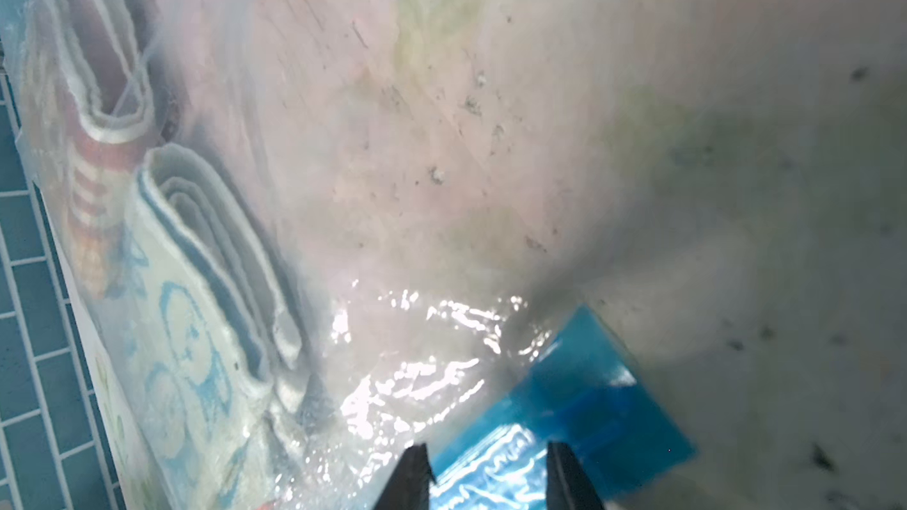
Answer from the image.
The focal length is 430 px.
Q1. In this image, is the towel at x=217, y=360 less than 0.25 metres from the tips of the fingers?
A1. yes

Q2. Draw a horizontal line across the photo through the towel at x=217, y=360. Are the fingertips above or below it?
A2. below

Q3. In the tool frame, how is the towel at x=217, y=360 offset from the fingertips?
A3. 0.105 metres left, then 0.037 metres down, then 0.067 metres forward

